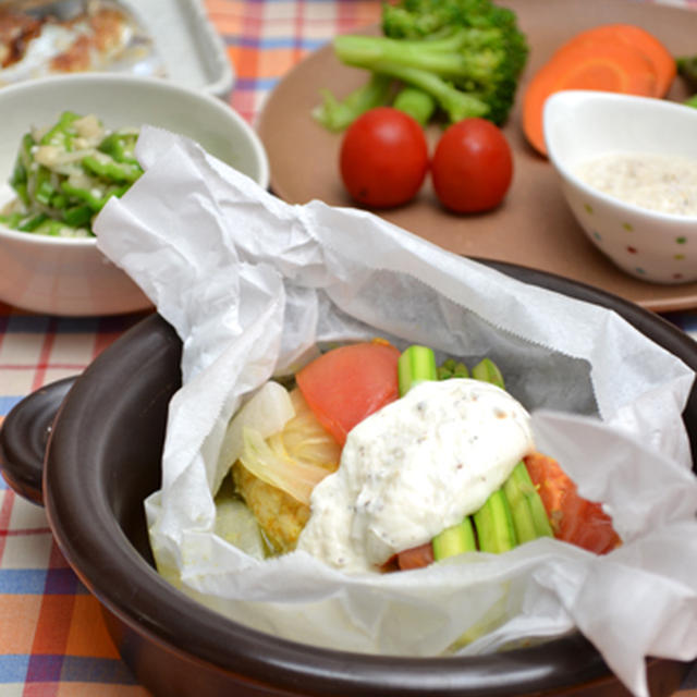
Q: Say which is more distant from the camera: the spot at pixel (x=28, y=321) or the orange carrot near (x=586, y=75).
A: the orange carrot near (x=586, y=75)
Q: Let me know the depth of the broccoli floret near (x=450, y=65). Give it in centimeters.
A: about 65.4cm
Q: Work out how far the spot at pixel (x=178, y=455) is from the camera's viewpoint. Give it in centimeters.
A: about 40.1cm
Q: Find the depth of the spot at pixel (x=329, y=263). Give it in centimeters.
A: about 45.5cm
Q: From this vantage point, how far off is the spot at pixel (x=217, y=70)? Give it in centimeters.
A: about 68.3cm
